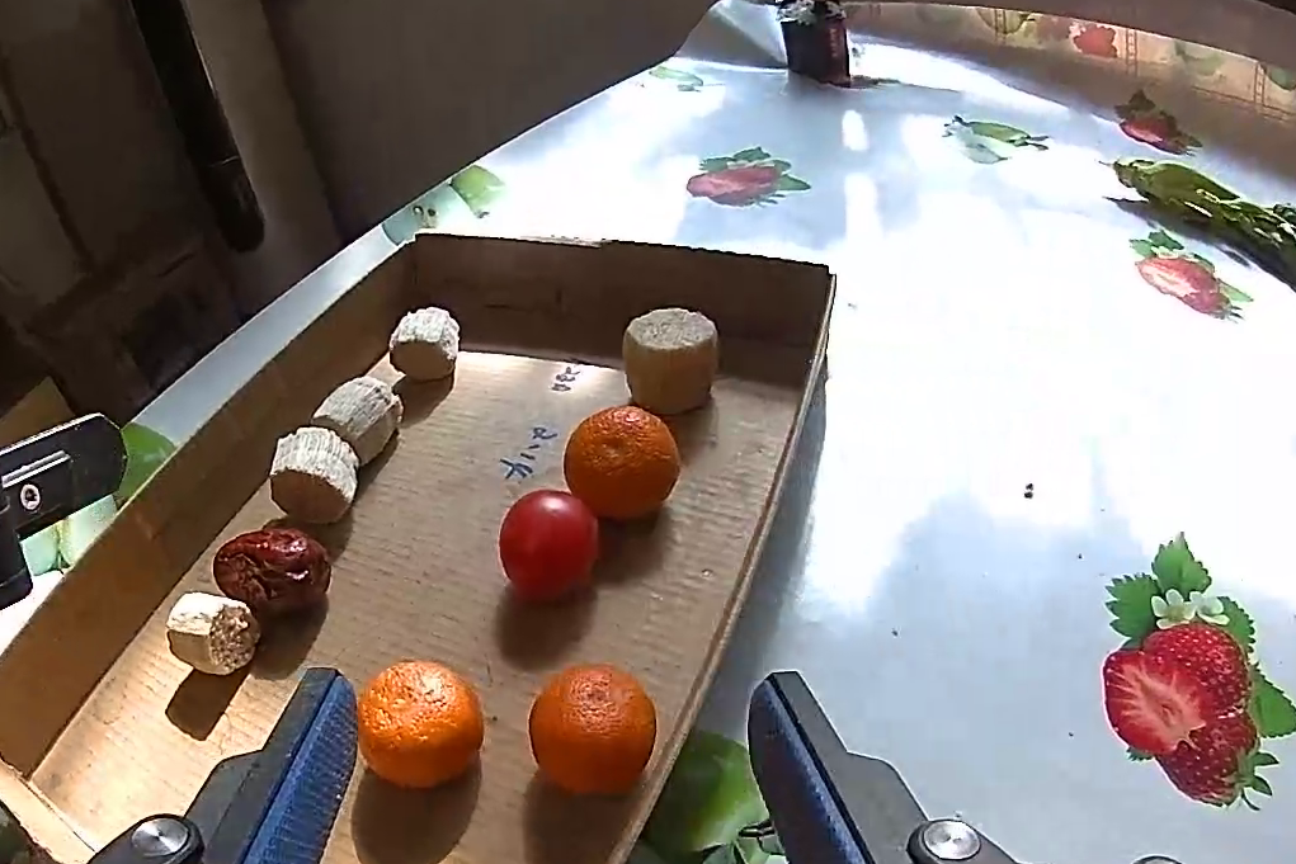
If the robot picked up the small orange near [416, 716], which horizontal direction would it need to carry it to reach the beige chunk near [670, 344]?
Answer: Right
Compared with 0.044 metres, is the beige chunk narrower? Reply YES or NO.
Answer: YES
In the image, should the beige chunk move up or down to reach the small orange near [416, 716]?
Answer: Down
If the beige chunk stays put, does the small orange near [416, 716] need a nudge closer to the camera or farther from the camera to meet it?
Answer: Farther
